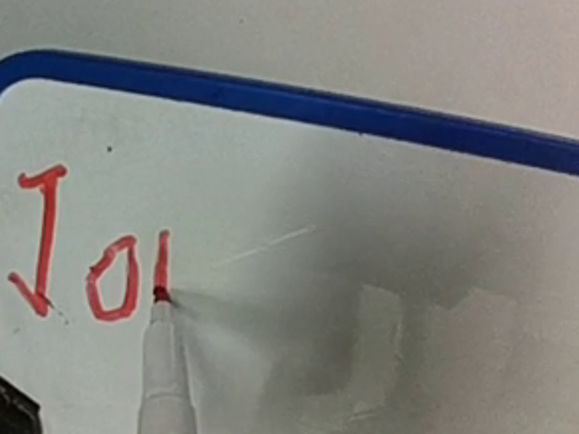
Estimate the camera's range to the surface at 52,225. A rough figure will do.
14 cm

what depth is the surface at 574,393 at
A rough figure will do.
13 cm

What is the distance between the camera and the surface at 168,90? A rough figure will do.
12 cm

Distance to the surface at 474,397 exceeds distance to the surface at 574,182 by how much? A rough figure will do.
2 cm

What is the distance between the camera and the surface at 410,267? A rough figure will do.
13 cm

